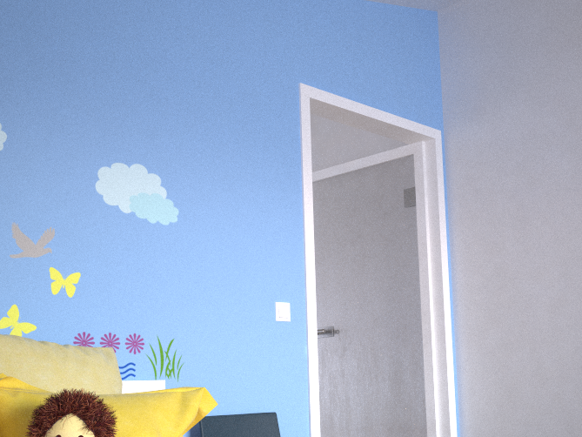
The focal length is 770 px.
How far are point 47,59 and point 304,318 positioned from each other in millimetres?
1429

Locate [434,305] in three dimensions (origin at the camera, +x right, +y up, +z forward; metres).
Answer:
(0.76, -0.46, 4.02)

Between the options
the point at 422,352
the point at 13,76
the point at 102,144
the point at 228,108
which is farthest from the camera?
the point at 422,352

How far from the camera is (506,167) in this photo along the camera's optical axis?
3.91 m

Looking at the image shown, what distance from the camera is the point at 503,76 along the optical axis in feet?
13.2

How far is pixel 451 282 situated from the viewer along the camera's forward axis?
13.3 feet

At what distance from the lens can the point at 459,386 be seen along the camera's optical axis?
394cm

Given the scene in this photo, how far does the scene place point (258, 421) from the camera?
9.78 feet

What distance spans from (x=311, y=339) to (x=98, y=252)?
103cm

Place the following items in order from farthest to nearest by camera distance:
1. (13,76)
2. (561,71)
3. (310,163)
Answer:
(561,71) > (310,163) > (13,76)

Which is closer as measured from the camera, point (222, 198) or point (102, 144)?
point (102, 144)

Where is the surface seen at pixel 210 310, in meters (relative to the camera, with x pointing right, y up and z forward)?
(-0.31, -0.36, 2.99)

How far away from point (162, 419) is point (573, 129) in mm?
2547

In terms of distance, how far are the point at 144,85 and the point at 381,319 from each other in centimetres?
194

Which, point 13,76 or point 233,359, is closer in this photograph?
point 13,76

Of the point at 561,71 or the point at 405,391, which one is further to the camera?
the point at 405,391

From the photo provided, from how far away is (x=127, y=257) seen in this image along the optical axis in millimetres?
2799

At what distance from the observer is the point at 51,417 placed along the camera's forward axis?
1.71 m

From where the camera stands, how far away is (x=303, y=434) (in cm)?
319

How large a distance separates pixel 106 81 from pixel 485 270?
82.8 inches

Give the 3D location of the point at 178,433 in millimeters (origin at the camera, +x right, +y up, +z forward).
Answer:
(-297, -565, 2003)

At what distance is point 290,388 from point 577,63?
206 centimetres

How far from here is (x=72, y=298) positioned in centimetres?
263
